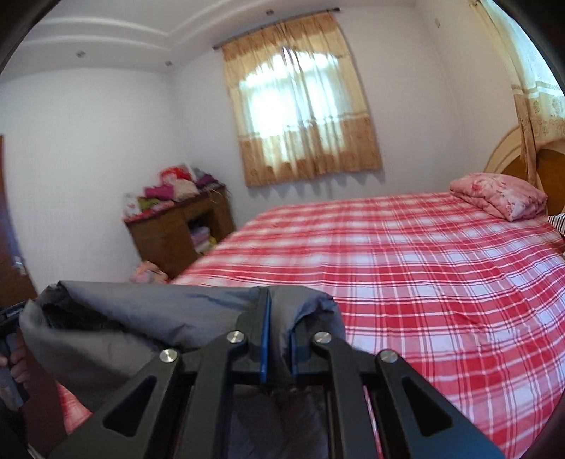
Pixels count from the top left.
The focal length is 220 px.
farther-by the spot at pixel (136, 144) vs the spot at pixel (405, 258):
1.2m
